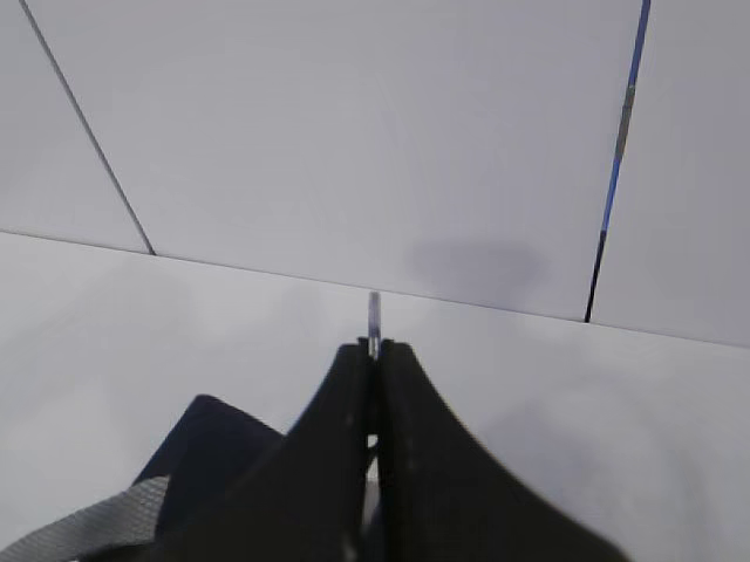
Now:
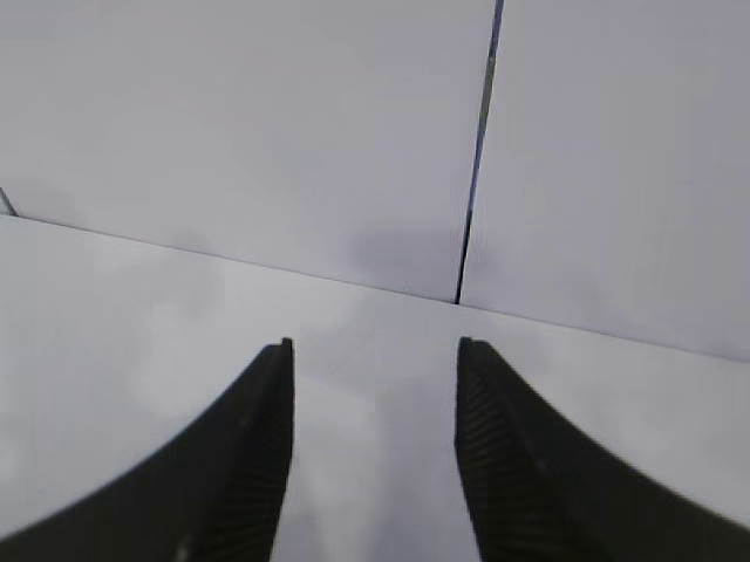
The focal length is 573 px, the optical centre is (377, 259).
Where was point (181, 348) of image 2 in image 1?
[318, 374]
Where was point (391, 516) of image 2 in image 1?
hidden
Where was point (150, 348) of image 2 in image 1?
[290, 375]
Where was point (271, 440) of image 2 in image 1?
on the gripper
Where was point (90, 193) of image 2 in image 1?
[222, 231]
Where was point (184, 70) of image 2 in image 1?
[321, 114]
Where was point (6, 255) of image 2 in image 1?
[148, 292]
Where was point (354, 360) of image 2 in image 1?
[488, 382]
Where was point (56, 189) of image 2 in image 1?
[191, 228]
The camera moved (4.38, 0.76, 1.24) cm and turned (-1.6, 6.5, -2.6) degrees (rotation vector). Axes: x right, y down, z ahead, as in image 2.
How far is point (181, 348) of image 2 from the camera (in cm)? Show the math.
Match in image 1: (318, 374)
Lens distortion: small
Without the rotation = (318, 374) rotated by (1.6, -6.5, 2.6) degrees = (247, 355)
Disparity in x = 247 - 181 = 66 px
Pixels from centre = 247 - 377 = -130 px
Depth = (focal length · move right - pixels from centre · move ahead) / disparity = (573 · 4.38 - (-130) · 1.24) / 66 = (2509.74 - (-161.2)) / 66 = 2670.94 / 66 = 40.5 cm
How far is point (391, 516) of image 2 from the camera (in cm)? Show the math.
Match in image 1: hidden, so can't triangulate
Depth ≈ 32.2 cm
